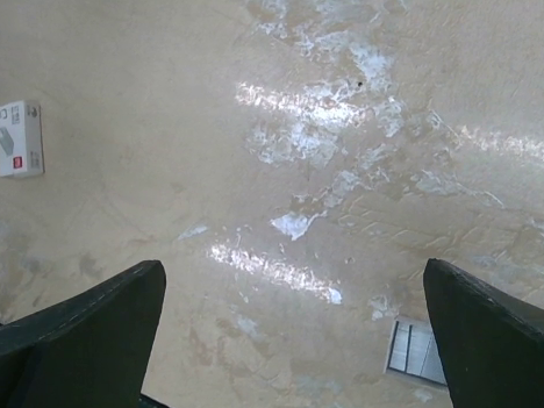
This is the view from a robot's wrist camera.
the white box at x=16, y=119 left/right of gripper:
left
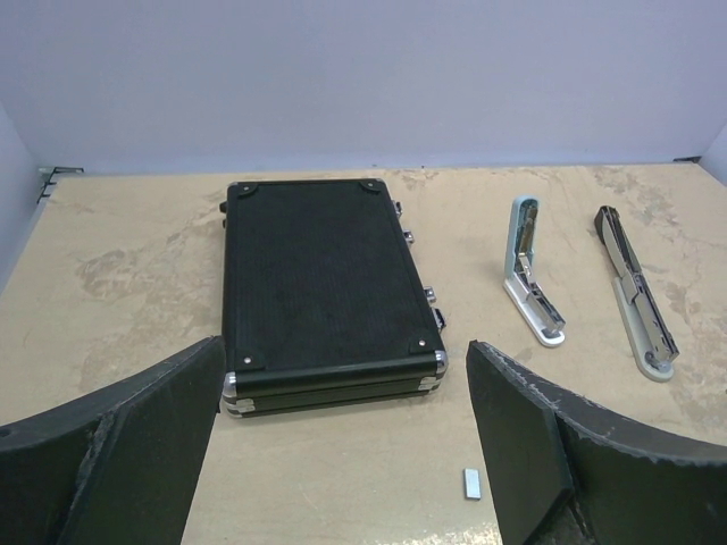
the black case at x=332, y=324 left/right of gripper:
left
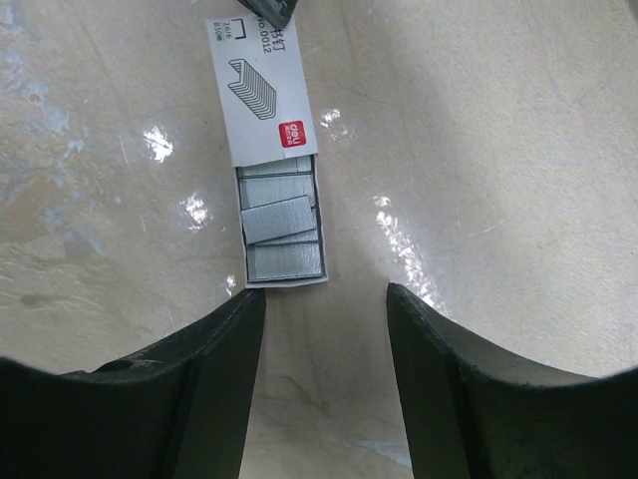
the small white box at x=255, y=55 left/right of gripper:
left
